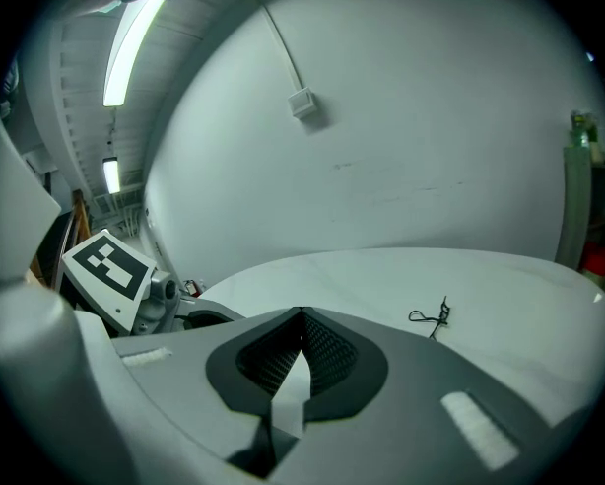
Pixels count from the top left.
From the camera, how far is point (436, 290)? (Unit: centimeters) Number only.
23.9
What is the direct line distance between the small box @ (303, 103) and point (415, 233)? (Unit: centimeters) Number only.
57.3
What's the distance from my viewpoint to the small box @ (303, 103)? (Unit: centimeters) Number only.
38.9
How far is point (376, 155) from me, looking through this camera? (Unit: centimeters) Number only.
39.7
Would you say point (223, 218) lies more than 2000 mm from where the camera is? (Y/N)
N
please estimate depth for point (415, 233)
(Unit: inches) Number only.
16.7
